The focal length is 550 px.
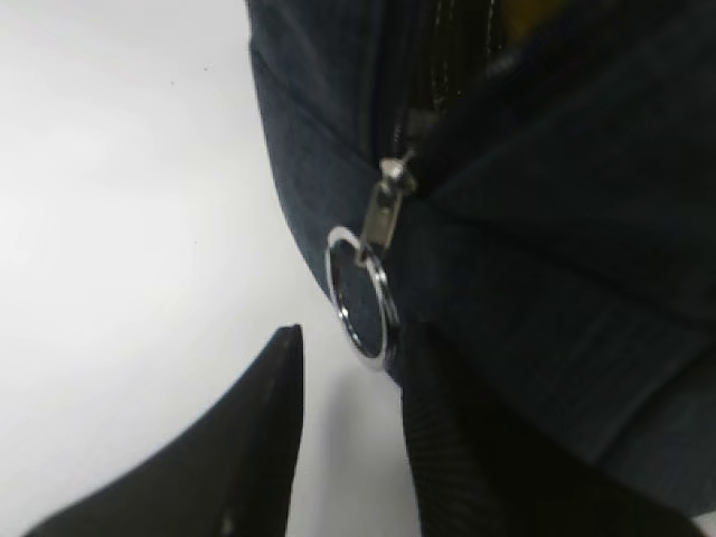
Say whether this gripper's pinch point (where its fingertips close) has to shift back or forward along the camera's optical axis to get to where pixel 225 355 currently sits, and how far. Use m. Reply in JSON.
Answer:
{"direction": "forward", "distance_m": 0.048}

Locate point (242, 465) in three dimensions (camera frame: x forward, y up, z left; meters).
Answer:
(0.069, -0.027, 0.015)

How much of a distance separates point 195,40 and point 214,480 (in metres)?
0.231

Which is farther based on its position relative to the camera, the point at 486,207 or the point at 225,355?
the point at 225,355

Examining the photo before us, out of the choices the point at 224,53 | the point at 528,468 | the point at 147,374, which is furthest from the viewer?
the point at 224,53

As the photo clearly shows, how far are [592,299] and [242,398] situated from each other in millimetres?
57

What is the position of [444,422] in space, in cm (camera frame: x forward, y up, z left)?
(8.4, -2.6, -1.3)

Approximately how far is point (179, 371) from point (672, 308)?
0.134m

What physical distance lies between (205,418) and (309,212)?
0.057 metres

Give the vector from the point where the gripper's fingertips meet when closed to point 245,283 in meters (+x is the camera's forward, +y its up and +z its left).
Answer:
(0.061, 0.014, 0.037)

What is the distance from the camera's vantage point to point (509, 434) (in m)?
0.077

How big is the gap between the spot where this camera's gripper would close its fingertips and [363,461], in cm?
5.1

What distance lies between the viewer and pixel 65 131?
22.0 cm

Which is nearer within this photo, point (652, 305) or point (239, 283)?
point (652, 305)

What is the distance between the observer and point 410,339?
112 mm

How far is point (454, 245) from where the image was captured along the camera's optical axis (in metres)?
0.092

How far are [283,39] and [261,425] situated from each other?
0.061m

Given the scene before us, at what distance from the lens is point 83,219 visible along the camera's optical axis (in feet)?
0.643

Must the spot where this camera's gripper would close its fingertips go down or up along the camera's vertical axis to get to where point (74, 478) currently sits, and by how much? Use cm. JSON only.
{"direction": "down", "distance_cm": 3.7}

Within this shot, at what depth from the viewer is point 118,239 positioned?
0.627 ft

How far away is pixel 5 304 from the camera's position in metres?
0.178

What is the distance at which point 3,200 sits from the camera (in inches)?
7.88

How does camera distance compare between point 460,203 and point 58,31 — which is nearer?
point 460,203

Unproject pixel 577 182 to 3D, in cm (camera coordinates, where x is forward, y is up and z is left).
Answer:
(6.0, 0.7, -2.4)

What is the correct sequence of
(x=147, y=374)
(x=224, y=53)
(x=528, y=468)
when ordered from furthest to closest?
(x=224, y=53), (x=147, y=374), (x=528, y=468)

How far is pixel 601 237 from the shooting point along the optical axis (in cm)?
7.2
